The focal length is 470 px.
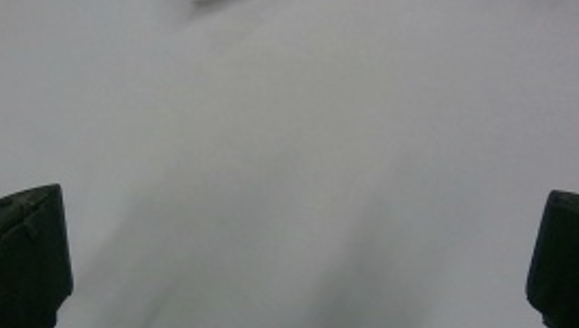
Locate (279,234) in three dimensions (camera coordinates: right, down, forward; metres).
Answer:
(-0.005, 0.031, 0.207)

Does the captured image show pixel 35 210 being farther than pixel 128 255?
No

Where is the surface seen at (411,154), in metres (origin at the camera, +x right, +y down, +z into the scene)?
(0.058, -0.004, 0.230)

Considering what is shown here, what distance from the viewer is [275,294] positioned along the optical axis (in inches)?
7.60

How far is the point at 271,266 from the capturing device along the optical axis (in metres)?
0.199

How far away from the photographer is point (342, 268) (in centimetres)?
20.0

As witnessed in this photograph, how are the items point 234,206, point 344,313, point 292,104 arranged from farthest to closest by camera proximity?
point 292,104 > point 234,206 > point 344,313

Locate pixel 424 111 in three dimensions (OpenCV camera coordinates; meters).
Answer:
(0.068, -0.026, 0.244)

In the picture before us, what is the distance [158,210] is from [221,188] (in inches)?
1.19

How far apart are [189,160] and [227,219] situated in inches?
1.42

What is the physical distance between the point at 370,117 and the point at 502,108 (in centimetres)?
6.7

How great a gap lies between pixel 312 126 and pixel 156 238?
3.65 inches

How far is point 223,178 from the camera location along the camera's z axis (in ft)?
0.718

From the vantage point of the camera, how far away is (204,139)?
22.9cm

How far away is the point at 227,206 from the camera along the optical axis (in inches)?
8.35

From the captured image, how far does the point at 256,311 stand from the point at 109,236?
73 millimetres

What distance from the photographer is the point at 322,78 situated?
0.251 m

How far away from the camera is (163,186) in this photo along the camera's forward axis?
0.215 metres

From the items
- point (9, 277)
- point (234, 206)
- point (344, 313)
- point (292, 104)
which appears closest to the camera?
point (9, 277)

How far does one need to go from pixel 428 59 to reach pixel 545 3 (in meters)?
0.085

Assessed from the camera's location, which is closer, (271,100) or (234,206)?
(234,206)

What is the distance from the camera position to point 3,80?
9.48 inches

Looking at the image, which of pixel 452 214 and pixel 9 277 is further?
pixel 452 214
